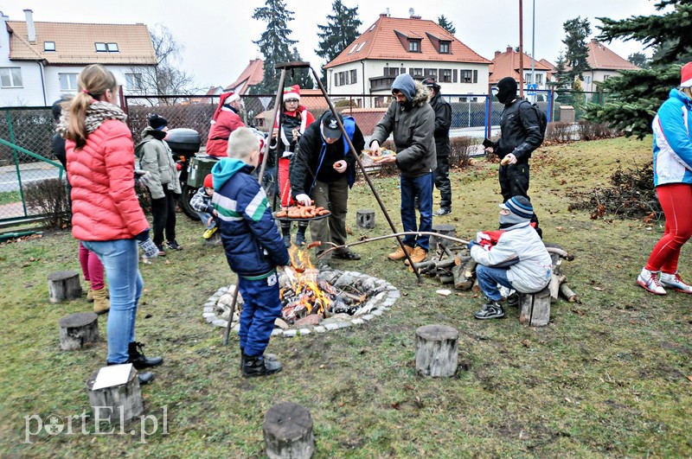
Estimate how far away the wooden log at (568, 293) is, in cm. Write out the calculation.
Opposite edges: (561, 283), (579, 303)
True span ~ 26.4 cm
Span in pixels = sqrt((579 - 561)**2 + (303 - 283)**2) = 27 px
Focal length ~ 470 px
Distance = focal length * true span / span in pixels = 470 * 26.4 / 27 = 459.6 cm
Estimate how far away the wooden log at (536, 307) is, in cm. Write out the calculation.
Opposite edges: (544, 288), (544, 326)
True span ~ 32.3 cm
Span in pixels = 326 - 288 = 38 px
Distance = focal length * true span / span in pixels = 470 * 32.3 / 38 = 399.5 cm
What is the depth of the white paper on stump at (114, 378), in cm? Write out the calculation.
Opposite edges: (92, 382), (130, 374)
True span ~ 23.8 cm
Span in pixels = sqrt((130 - 92)**2 + (382 - 374)**2) = 39 px
Distance = focal length * true span / span in pixels = 470 * 23.8 / 39 = 286.8 cm
